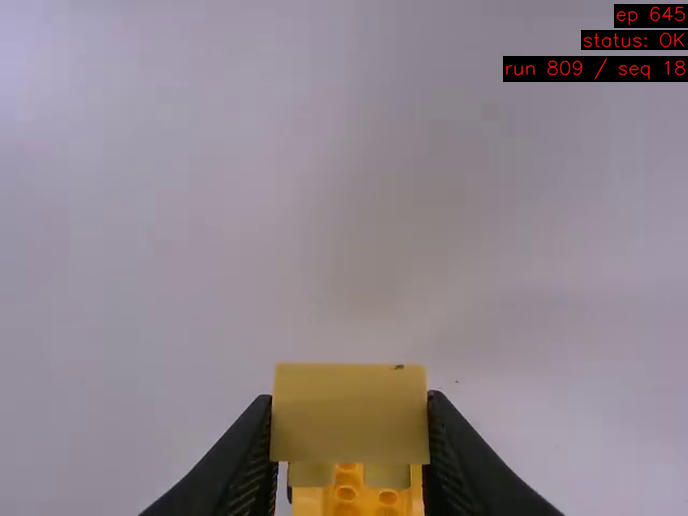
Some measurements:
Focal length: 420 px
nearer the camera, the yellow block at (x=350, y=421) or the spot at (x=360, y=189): The yellow block at (x=350, y=421).
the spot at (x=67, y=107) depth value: 140 millimeters.
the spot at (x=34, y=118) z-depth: 142 millimeters.
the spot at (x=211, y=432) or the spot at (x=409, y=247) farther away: The spot at (x=211, y=432).
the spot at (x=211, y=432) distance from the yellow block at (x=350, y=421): 124 millimeters.
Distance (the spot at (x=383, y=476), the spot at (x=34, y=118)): 157 millimeters.
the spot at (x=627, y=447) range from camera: 168 millimeters.
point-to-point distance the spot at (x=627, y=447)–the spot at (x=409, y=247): 123 millimeters.
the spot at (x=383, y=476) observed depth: 85 millimeters.
